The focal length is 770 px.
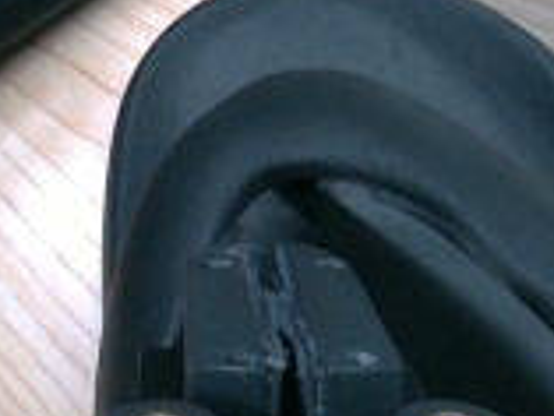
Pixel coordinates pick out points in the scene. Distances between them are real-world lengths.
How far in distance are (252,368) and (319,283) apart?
0.020m

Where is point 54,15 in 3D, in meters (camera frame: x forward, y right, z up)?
(0.227, -0.066, 0.057)

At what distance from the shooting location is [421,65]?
7.16 inches

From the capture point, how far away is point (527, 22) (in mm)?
207

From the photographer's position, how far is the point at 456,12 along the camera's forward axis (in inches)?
7.29

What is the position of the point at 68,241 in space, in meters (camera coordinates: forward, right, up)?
(0.185, -0.051, -0.008)

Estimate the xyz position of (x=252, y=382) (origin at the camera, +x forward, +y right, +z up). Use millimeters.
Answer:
(77, -3, -18)

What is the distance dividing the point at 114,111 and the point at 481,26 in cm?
9.4

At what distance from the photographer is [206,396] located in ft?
0.254

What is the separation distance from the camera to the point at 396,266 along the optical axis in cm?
13.9

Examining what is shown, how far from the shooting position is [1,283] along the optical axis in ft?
0.591

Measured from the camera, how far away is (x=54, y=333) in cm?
17.2

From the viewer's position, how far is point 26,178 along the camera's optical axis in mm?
197

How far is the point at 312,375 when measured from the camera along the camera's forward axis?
3.13 inches
